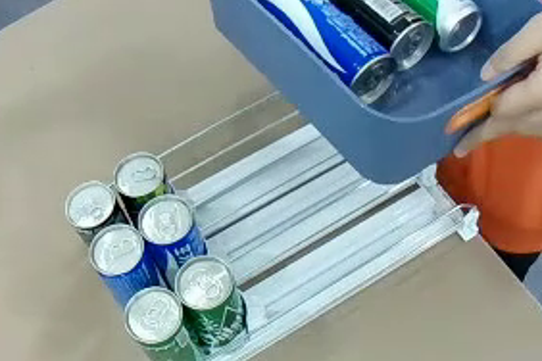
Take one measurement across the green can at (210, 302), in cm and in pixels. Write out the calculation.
True size ≈ 4.9 cm
Endpoints: (187, 313), (238, 290)
Size in the image = √((238 - 187)² + (313 - 290)²) = 56 px
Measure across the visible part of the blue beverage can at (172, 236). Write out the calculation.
True size ≈ 4.7 cm
Endpoints: (148, 247), (196, 227)
Size in the image = √((196 - 148)² + (247 - 227)²) = 52 px
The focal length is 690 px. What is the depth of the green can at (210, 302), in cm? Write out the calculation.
Distance from the camera = focal length × true size / size in the image = 690 × 4.9 / 56 = 60.4 cm
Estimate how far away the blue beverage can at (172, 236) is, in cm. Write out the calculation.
Distance from the camera = focal length × true size / size in the image = 690 × 4.7 / 52 = 62.4 cm
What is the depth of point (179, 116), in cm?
84.8
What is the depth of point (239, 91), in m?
0.861
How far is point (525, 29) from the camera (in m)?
0.465
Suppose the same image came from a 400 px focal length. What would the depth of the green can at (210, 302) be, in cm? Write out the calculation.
Distance from the camera = focal length × true size / size in the image = 400 × 4.9 / 56 = 35.0 cm
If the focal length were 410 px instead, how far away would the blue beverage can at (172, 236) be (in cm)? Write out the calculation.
Distance from the camera = focal length × true size / size in the image = 410 × 4.7 / 52 = 37.1 cm
